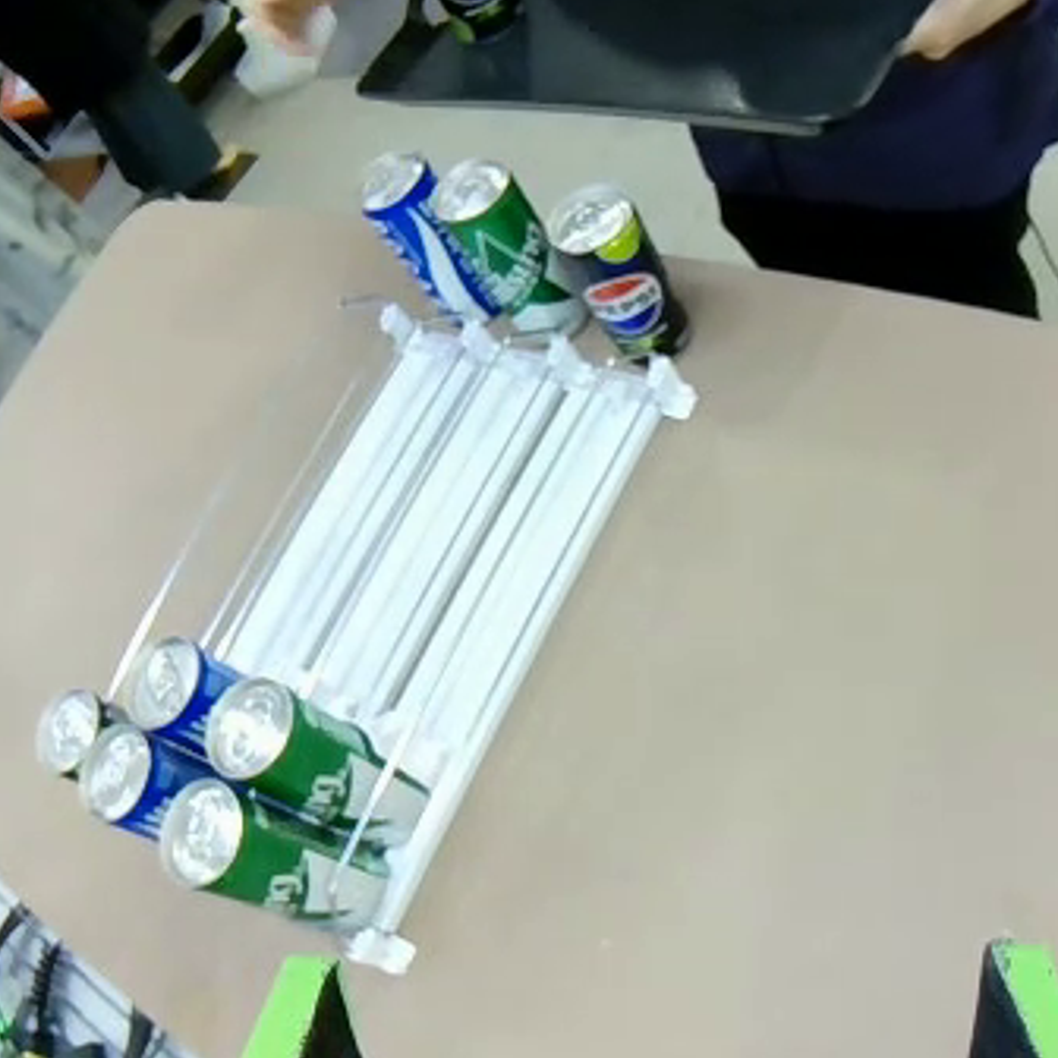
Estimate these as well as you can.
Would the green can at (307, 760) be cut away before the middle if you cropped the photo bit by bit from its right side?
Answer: No.
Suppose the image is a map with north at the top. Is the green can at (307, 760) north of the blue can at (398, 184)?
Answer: No.
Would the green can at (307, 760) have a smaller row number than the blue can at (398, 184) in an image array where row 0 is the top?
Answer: No.
